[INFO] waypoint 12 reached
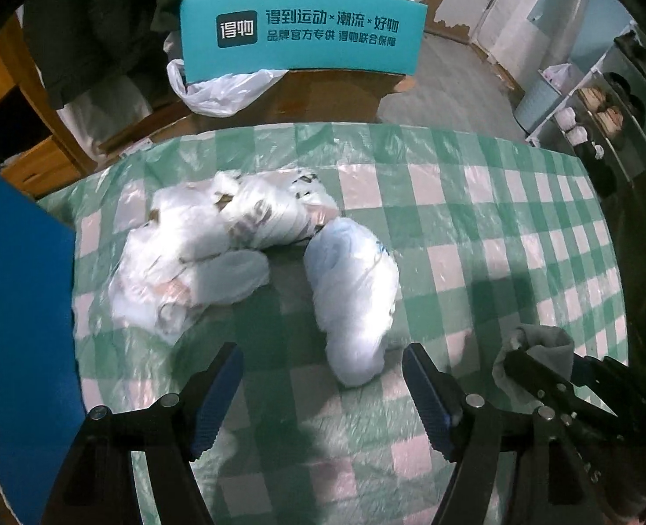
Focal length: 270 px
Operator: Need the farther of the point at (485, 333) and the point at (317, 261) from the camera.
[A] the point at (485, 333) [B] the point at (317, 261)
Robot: A
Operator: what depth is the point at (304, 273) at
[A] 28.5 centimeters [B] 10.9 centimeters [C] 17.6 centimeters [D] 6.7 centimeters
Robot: C
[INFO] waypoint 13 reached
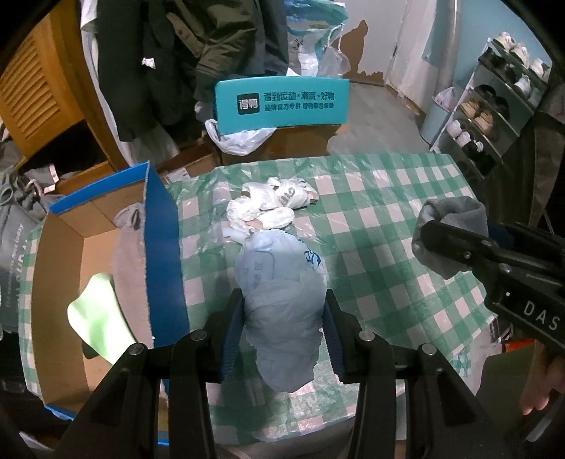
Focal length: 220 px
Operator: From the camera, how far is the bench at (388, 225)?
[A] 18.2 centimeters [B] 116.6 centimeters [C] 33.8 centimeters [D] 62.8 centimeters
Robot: C
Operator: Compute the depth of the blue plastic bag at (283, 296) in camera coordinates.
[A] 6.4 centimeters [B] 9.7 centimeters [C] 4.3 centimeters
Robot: B
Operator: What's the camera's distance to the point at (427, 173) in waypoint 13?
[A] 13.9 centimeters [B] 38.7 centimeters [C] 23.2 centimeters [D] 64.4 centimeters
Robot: B
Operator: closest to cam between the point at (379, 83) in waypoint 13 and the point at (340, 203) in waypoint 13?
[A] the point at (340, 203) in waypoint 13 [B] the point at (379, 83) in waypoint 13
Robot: A
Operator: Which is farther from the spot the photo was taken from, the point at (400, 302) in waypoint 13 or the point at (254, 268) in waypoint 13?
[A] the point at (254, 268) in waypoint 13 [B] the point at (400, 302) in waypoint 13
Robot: B
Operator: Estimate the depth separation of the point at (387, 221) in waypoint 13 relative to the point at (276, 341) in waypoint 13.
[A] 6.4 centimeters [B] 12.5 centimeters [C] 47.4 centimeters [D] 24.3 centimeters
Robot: D
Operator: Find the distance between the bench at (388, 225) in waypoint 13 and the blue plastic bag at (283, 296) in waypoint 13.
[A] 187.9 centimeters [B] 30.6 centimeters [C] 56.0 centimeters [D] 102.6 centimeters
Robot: B
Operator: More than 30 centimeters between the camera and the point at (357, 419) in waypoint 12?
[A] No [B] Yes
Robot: A
